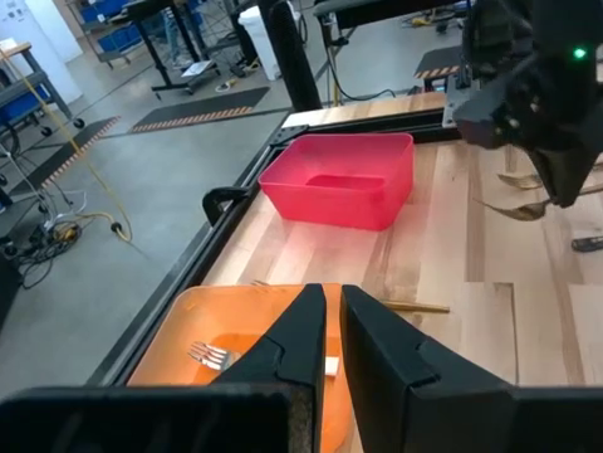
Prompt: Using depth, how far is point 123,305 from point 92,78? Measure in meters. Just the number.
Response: 4.984

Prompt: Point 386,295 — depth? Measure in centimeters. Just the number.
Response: 42.2

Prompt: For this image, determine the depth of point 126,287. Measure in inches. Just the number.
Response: 82.0

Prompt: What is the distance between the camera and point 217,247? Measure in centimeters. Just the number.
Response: 56.9

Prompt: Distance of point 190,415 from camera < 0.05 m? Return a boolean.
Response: True

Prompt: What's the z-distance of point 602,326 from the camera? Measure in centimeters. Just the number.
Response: 33.0

